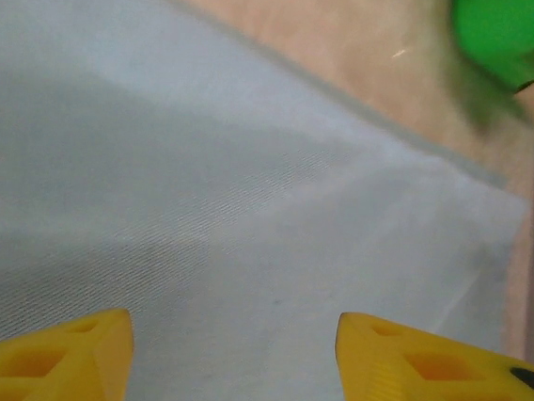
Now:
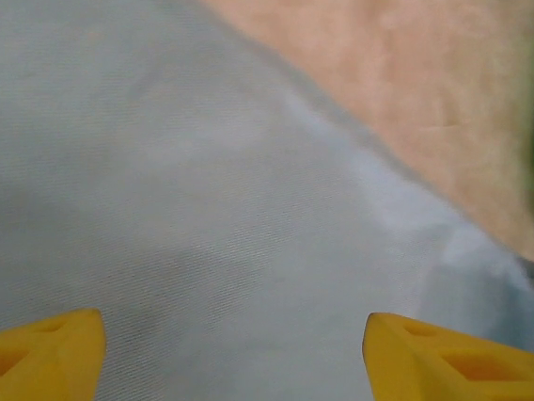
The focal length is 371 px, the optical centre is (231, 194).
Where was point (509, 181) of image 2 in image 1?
[420, 58]
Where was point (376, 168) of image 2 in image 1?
[187, 65]
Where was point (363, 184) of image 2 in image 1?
[163, 98]
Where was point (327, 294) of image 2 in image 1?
[117, 291]
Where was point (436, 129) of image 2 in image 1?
out of view
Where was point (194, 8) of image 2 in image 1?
out of view
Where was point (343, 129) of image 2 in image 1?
[97, 2]
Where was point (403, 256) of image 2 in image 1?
[262, 195]
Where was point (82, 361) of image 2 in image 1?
on the gripper
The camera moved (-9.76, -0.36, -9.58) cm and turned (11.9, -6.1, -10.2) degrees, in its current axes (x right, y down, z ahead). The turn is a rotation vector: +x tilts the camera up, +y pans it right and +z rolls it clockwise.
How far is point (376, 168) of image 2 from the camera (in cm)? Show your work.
In image 1: (187, 65)
Lens distortion: small
Without the rotation = (187, 65) rotated by (-11.9, 6.1, 10.2) degrees = (243, 145)
Disparity in x = 243 - 376 = -133 px
Pixels from centre = 243 - 231 = 12 px
Depth = (focal length · move right - pixels from centre · move ahead) / disparity = (371 · (-9.76) - 12 · (-9.58)) / (-133) = (-3620.96 - (-114.96)) / (-133) = -3506 / (-133) = 26.4 cm
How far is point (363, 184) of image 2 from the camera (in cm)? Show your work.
In image 1: (163, 98)
Lens distortion: small
Without the rotation = (163, 98) rotated by (-11.9, 6.1, 10.2) degrees = (215, 171)
Disparity in x = 215 - 363 = -148 px
Pixels from centre = 215 - 231 = -16 px
Depth = (focal length · move right - pixels from centre · move ahead) / disparity = (371 · (-9.76) - (-16) · (-9.58)) / (-148) = (-3620.96 - 153.28) / (-148) = -3774.24 / (-148) = 25.5 cm
